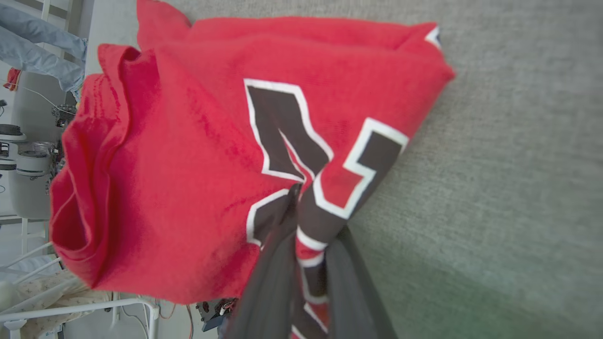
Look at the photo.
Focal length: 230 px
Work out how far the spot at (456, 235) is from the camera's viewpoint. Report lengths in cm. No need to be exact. Approximately 8 centimetres.
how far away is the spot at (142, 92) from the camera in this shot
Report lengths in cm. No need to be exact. Approximately 15 centimetres.
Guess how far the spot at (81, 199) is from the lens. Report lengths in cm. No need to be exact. Approximately 13 centimetres.
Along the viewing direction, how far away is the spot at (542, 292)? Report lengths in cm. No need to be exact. Approximately 6 centimetres.
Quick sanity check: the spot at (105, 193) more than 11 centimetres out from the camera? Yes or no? Yes.
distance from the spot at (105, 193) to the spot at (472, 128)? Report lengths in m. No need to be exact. Approximately 0.19 metres.
